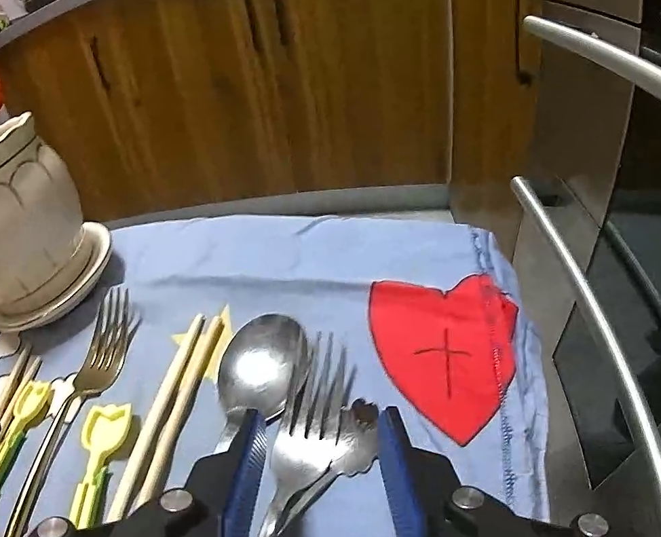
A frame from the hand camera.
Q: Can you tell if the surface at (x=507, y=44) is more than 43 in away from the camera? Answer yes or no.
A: no
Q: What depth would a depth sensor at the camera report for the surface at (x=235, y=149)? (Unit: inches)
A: The surface at (x=235, y=149) sits 41.2 in from the camera.
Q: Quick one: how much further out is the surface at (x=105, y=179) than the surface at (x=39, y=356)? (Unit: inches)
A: How much farther the surface at (x=105, y=179) is than the surface at (x=39, y=356) from the camera: 34.8 in.
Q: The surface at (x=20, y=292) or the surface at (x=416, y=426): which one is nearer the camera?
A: Between the surface at (x=20, y=292) and the surface at (x=416, y=426), the one closer to the camera is the surface at (x=416, y=426).
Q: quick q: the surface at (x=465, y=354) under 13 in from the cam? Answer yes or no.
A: yes
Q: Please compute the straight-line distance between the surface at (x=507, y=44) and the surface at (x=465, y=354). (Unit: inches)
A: The real-world distance between the surface at (x=507, y=44) and the surface at (x=465, y=354) is approximately 22.0 in.
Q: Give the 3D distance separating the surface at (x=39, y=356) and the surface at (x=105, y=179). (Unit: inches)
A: Measured point to point, the surface at (x=39, y=356) and the surface at (x=105, y=179) are 41.7 in apart.
